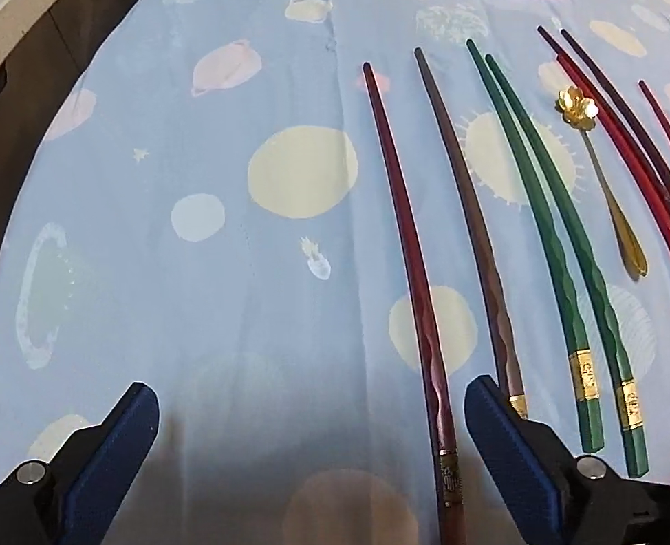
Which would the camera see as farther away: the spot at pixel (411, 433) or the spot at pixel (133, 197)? spot at pixel (133, 197)
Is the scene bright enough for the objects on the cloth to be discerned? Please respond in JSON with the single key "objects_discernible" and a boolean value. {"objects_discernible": true}
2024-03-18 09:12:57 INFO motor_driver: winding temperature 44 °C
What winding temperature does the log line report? The log line reports a winding temperature of 44 °C.
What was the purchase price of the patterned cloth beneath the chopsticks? The photo cannot show this.
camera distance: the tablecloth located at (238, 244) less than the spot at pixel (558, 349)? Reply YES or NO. NO.
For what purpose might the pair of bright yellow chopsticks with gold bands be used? The pair of chopsticks with gold bands is green, not bright yellow, and such chopsticks are typically used for eating.
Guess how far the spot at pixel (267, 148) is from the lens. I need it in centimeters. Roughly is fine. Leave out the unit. 19
